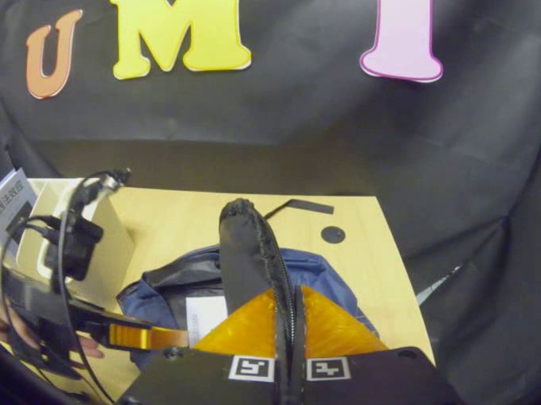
depth to the surface at (x=358, y=239): 56.3 centimetres
larger camera distance the surface at (x=480, y=153) or the bookshelf @ (x=100, y=260): the surface at (x=480, y=153)
range to the surface at (x=505, y=119): 40.6 centimetres
closest to lens, the surface at (x=453, y=212) or the surface at (x=457, y=99): the surface at (x=457, y=99)
the surface at (x=335, y=33) depth estimate: 38.3 centimetres
the surface at (x=358, y=239) → the bookshelf @ (x=100, y=260) length: 53.8 centimetres
